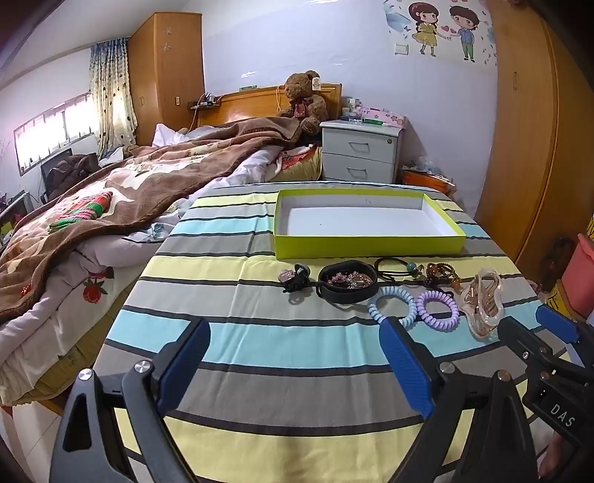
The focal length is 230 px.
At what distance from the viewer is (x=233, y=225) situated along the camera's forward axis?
35.7 cm

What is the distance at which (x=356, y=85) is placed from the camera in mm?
1183

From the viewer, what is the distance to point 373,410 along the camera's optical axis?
0.137 m

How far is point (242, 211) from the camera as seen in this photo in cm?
39.6

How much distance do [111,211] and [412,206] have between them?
2.903 feet

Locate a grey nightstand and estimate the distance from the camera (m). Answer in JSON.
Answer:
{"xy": [360, 151], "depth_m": 1.019}

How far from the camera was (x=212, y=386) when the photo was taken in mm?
157

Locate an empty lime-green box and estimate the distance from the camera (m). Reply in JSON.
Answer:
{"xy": [367, 246], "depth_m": 0.273}

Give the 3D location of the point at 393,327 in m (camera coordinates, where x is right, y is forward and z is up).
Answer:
(0.048, 0.099, -0.034)

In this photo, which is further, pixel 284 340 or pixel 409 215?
pixel 409 215

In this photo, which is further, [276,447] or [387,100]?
[387,100]

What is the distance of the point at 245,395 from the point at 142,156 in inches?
77.90

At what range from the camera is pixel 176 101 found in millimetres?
1598

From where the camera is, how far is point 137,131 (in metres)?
1.863

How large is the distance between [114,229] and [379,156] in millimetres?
1109

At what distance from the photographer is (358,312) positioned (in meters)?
0.217

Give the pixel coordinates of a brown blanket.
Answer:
(122,193)

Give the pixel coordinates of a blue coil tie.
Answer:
(391, 306)

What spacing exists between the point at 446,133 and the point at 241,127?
51.15 inches

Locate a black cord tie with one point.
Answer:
(394, 268)

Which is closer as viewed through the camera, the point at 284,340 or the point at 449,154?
the point at 284,340

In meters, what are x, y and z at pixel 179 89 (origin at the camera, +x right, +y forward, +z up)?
(-1.095, 1.556, 1.591)

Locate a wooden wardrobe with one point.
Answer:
(527, 130)
